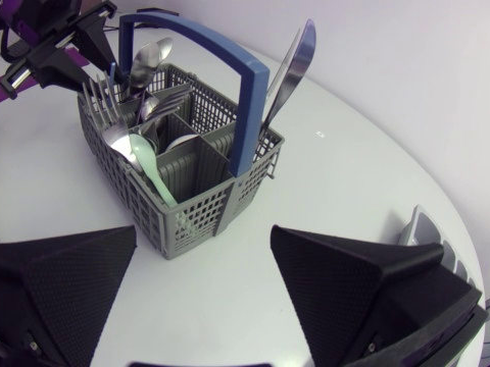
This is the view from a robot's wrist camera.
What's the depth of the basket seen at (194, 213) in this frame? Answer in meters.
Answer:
0.187 m
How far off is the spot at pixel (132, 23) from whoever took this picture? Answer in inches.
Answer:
7.8 in
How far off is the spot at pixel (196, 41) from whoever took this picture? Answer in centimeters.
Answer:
14.1 cm
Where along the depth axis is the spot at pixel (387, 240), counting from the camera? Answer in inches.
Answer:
13.5 in
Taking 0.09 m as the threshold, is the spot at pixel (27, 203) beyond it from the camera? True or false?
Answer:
True
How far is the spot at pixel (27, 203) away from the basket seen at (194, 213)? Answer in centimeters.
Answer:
26.5 cm
